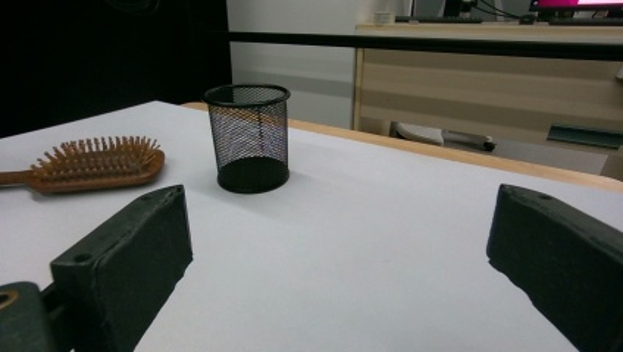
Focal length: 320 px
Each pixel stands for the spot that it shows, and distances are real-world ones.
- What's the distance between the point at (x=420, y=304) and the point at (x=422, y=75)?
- 1.315 m
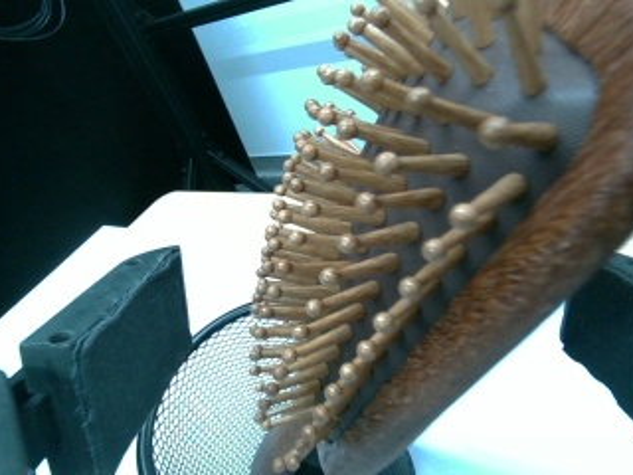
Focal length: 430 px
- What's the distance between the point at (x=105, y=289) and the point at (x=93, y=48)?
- 1.433 m
